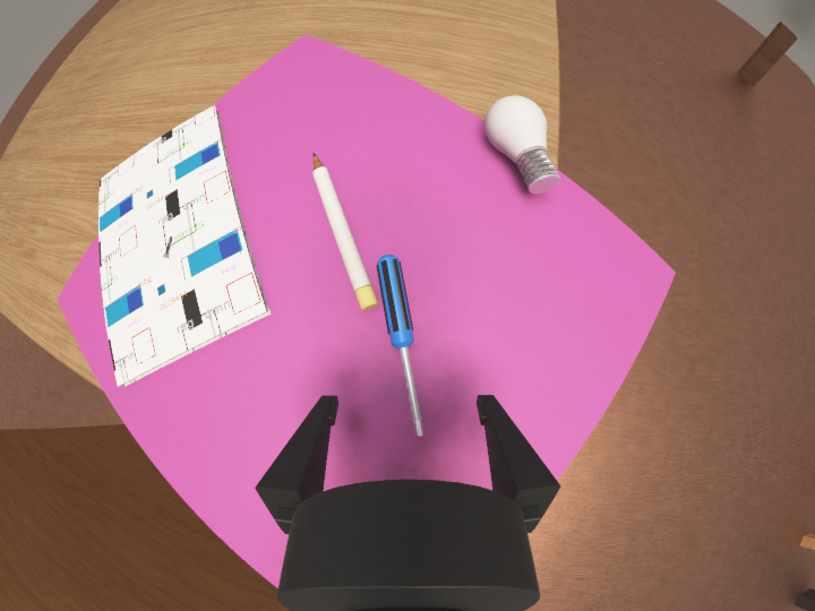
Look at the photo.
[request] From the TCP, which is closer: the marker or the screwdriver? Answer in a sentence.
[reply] Of the marker and the screwdriver, the one the claw is nearest to is the screwdriver.
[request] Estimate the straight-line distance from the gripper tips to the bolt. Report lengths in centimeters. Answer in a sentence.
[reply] The bolt lies roughly 22 centimeters from the fingertips.
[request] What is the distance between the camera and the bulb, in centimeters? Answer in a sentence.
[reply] The bulb is at a depth of 22 centimeters.
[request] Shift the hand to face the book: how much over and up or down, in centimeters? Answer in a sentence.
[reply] The in-plane displacement between the gripper axis and the book amounts to 15 centimeters to the left and 3 centimeters up.
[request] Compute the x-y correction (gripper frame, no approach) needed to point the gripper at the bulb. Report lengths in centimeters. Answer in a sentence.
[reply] For a straight-on approach to the bulb, shift the end effector 8 centimeters to the right and 11 centimeters up.
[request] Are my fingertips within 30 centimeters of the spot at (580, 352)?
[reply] yep
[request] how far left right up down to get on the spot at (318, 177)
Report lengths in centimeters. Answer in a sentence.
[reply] Getting the TCP in line with the spot at (318, 177) takes 6 centimeters to the left and 8 centimeters up.
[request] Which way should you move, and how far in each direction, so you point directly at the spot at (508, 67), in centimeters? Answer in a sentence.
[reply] For a straight-on approach to the spot at (508, 67), shift the end effector 10 centimeters to the right and 18 centimeters up.
